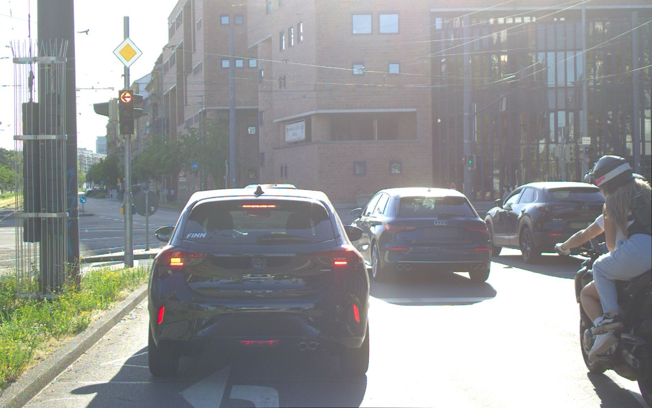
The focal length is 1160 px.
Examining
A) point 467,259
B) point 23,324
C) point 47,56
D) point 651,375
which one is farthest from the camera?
point 467,259

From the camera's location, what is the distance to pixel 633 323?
7651mm

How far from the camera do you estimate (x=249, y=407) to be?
7811 mm

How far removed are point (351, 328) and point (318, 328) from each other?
26 cm

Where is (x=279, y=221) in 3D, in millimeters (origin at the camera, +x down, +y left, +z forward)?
(162, 339, 8840)

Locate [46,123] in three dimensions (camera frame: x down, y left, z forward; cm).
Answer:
(-88, 323, 1355)

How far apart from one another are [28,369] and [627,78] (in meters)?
70.0

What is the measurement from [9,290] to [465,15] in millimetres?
66980

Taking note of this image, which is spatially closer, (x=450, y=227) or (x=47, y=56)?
(x=47, y=56)

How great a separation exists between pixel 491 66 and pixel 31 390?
7039 centimetres

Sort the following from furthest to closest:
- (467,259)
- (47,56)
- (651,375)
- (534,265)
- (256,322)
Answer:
1. (534,265)
2. (467,259)
3. (47,56)
4. (256,322)
5. (651,375)

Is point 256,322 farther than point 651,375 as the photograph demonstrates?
Yes

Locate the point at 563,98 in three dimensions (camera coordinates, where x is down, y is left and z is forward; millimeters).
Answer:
(-6463, -15459, 75047)

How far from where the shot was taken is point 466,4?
254ft

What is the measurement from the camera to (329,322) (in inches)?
333

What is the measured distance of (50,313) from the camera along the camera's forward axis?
11.6 metres

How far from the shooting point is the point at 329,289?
852 cm

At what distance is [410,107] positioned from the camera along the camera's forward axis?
7775 centimetres

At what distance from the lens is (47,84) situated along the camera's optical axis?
44.6 ft

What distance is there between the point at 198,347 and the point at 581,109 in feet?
226

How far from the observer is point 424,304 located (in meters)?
14.6

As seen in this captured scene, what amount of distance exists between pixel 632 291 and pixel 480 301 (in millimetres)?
7267

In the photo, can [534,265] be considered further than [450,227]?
Yes
